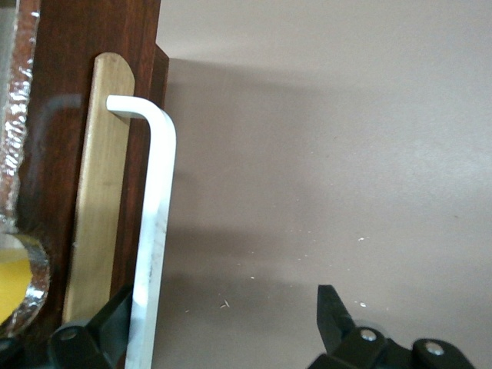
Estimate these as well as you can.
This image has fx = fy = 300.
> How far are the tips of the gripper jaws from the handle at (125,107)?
Around 11.3 centimetres
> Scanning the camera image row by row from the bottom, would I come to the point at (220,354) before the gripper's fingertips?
Yes
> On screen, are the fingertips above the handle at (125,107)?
No
